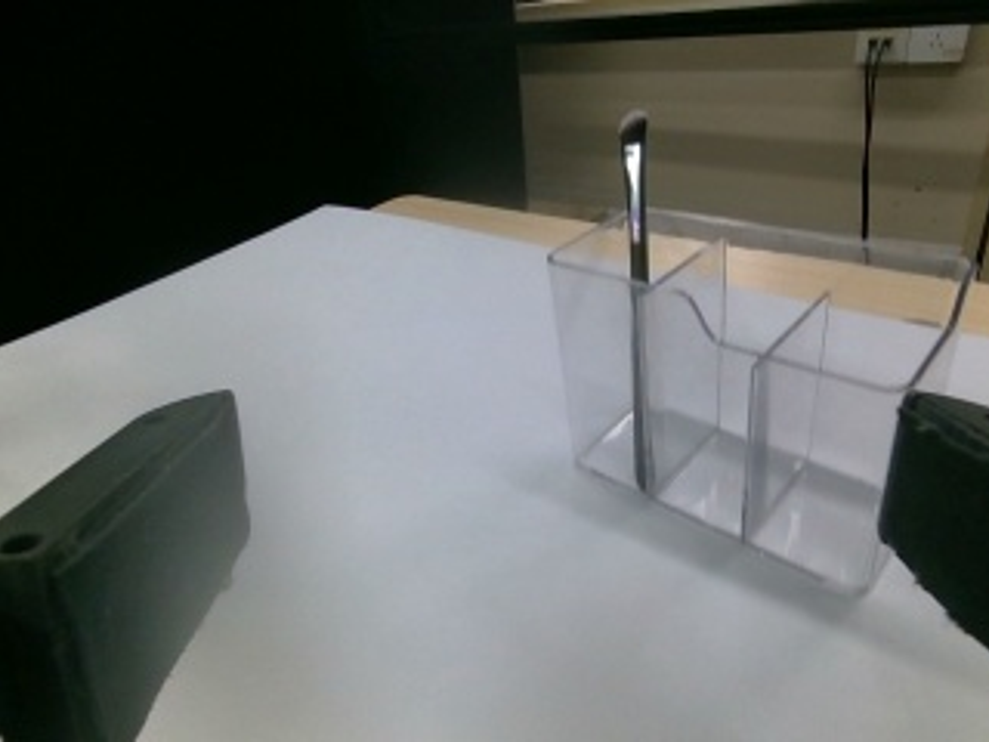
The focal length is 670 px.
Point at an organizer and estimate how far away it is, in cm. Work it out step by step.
Pixel: (839, 292)
Edges: (698, 518), (770, 227)
Size in pixels = sqrt((770 - 698)^2 + (518 - 227)^2) = 300 px
Real size: about 11.3 cm
Depth = focal length * real size / size in pixels = 670 * 11.3 / 300 = 25.2 cm
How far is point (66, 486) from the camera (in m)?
0.065
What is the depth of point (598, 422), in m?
0.276
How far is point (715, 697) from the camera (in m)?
0.204
